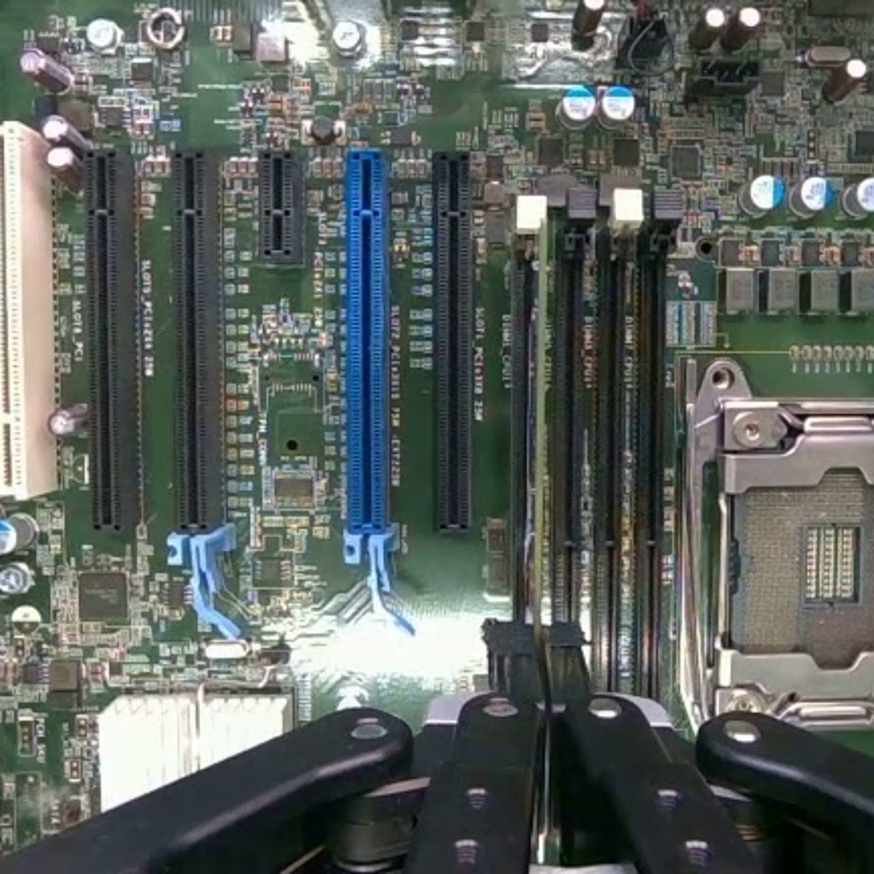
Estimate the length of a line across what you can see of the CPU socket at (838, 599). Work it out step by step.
Real size ≈ 8.2 cm
Edge pixels: (837, 724), (840, 399)
Size in pixels = sqrt((840 - 837)^2 + (724 - 399)^2) = 325 px
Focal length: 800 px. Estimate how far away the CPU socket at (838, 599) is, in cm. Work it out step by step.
Distance from the camera = focal length * real size / size in pixels = 800 * 8.2 / 325 = 20.2 cm
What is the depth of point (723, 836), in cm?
7.5
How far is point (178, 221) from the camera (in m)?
0.189
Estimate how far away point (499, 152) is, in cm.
19.5
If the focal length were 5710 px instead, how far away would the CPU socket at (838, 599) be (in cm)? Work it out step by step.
Distance from the camera = focal length * real size / size in pixels = 5710 * 8.2 / 325 = 144.1 cm
